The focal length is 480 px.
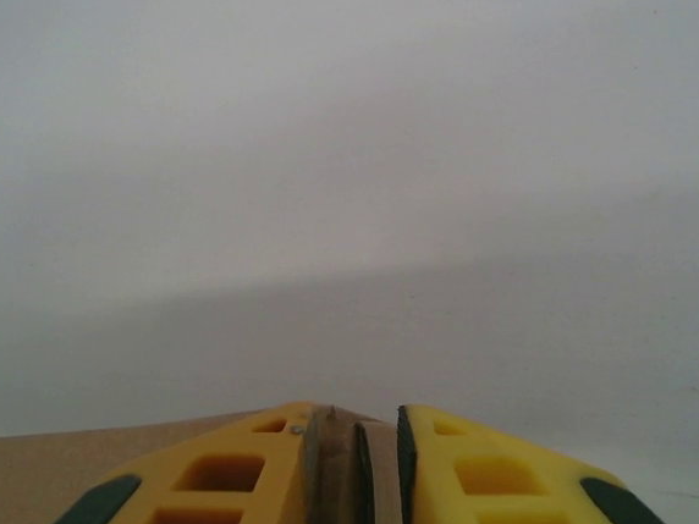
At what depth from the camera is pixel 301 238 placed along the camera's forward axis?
0.24m

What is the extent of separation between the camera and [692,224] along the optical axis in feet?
0.57

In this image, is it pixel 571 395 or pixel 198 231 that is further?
pixel 198 231

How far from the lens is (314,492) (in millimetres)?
86

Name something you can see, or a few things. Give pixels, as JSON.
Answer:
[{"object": "paper box", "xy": [20, 479]}]

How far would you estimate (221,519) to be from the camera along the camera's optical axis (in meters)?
0.06

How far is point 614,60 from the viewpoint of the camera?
20.5cm

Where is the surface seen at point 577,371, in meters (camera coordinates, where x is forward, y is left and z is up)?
(0.174, -0.084, -0.040)

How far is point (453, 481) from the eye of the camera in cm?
6.4

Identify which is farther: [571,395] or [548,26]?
[548,26]

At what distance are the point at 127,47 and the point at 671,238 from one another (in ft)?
1.21

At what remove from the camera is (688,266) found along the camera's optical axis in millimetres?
170

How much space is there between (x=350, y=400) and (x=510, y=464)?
13.8cm

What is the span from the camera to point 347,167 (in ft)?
0.79

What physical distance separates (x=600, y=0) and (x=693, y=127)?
0.08 m

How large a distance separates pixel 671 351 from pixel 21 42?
0.53 m

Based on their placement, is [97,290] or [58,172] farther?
[58,172]

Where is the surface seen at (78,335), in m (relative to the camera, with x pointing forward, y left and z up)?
(0.278, 0.157, -0.042)
